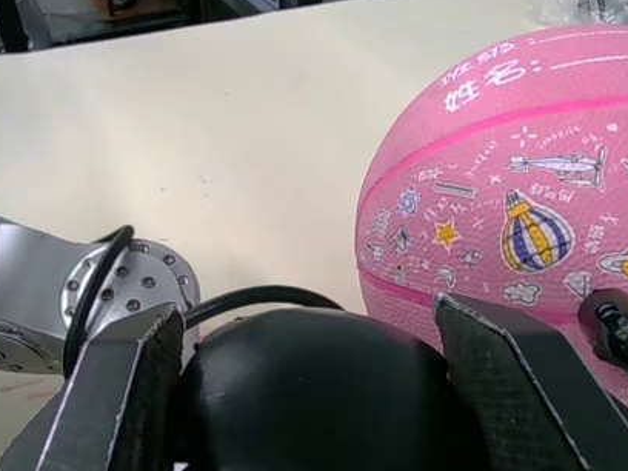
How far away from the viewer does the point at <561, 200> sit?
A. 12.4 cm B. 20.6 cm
B
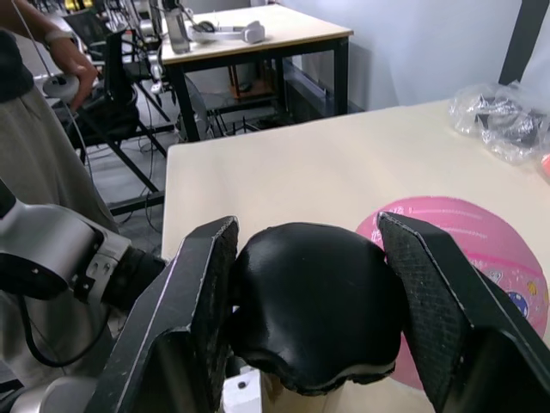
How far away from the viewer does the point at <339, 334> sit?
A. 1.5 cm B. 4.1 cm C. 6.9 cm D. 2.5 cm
C
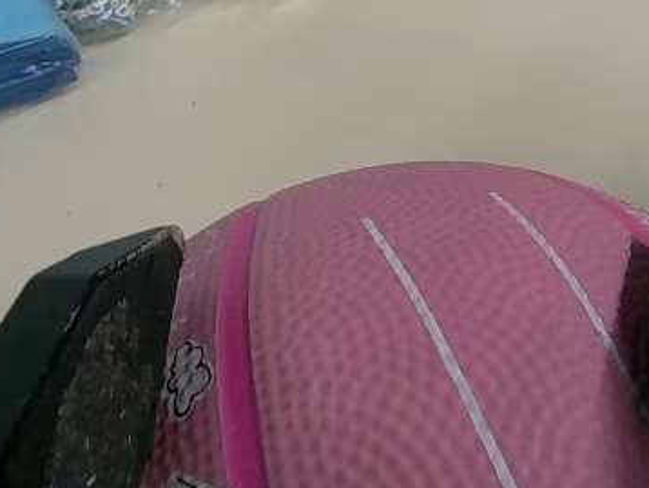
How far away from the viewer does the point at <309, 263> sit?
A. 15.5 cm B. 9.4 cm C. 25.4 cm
B
